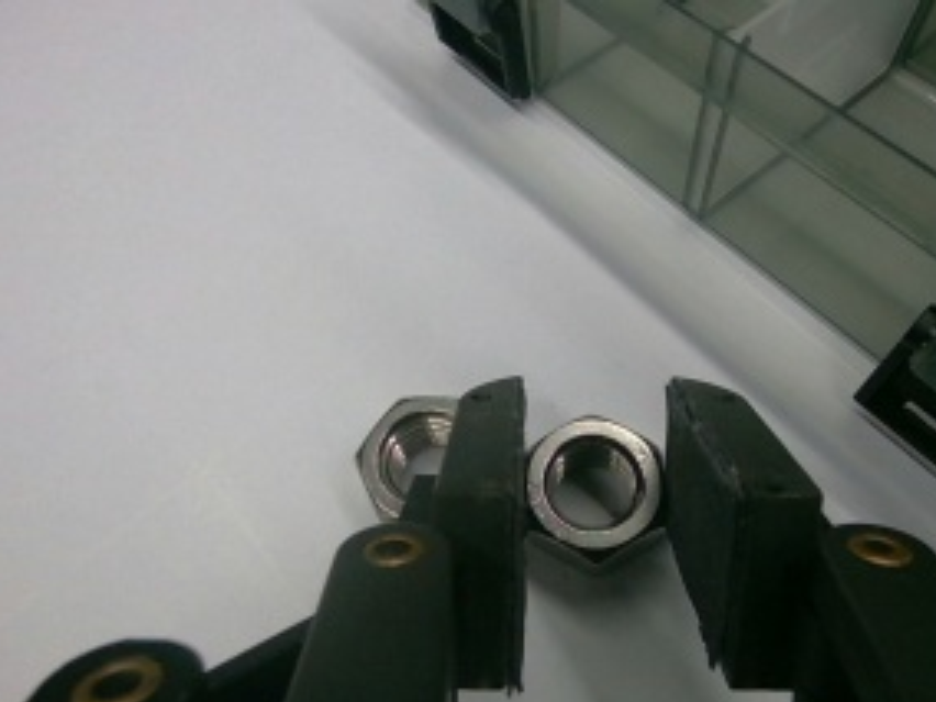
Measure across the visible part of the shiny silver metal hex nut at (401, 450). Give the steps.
Actual size ≈ 1.5 cm
Edge pixels: (370, 492), (441, 397)
Size in the image = √((441 - 370)² + (492 - 397)²) = 119 px
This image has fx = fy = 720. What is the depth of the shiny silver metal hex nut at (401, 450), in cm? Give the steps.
Depth = focal length · actual size / size in the image = 720 · 1.5 / 119 = 9.1 cm
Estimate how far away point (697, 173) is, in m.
0.13
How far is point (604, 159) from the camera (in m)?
0.15
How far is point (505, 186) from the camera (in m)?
0.15
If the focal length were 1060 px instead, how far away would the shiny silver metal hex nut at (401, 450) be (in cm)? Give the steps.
Depth = focal length · actual size / size in the image = 1060 · 1.5 / 119 = 13.4 cm
